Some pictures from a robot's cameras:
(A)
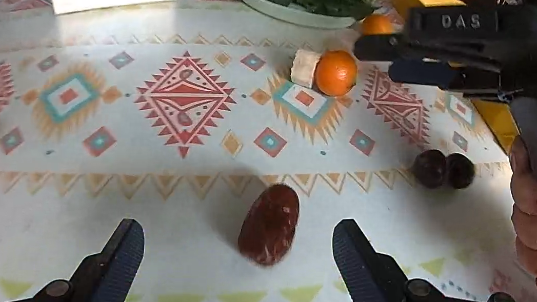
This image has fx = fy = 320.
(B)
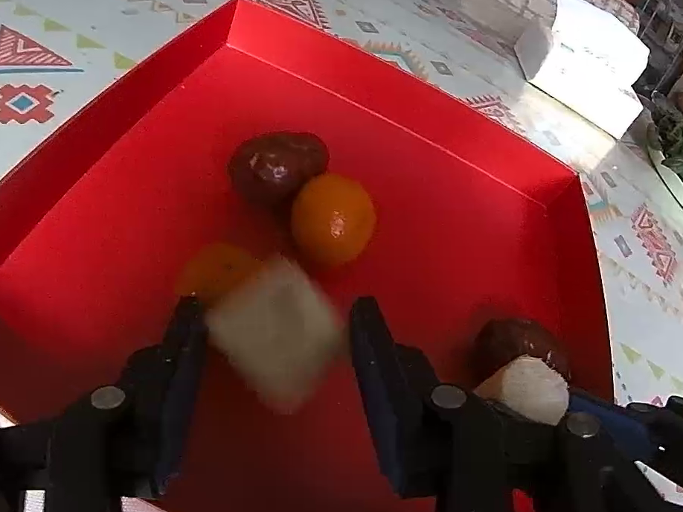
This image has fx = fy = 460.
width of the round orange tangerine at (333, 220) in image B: 3.2 cm
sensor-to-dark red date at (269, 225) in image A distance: 14.2 cm
